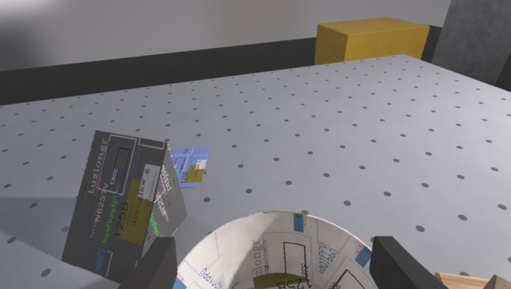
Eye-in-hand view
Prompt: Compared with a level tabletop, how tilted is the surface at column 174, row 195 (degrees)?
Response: 90

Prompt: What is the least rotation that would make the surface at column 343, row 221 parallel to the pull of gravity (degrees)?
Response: 90

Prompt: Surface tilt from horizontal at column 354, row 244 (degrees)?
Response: 74

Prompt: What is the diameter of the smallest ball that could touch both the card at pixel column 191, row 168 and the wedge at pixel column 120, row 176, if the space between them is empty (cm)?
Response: 2.4

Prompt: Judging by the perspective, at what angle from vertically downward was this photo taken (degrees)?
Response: 56

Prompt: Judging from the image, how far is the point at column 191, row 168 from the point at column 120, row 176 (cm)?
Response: 11.5

